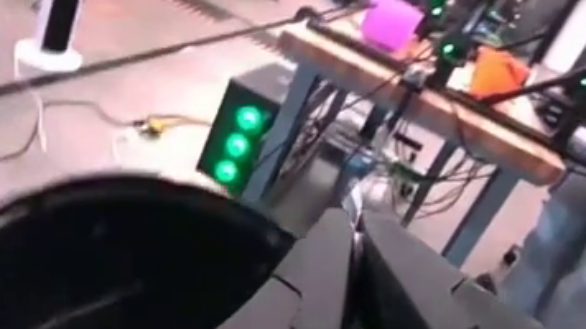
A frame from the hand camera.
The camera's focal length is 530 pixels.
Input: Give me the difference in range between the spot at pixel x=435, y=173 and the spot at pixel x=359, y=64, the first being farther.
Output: 112 centimetres
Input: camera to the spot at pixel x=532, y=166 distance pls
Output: 122 centimetres
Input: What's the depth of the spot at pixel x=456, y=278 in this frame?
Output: 7 centimetres
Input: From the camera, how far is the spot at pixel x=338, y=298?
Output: 7 centimetres
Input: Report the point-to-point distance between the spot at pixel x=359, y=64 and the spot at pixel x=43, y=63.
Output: 179 centimetres
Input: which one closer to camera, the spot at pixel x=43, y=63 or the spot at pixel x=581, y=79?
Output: the spot at pixel x=581, y=79
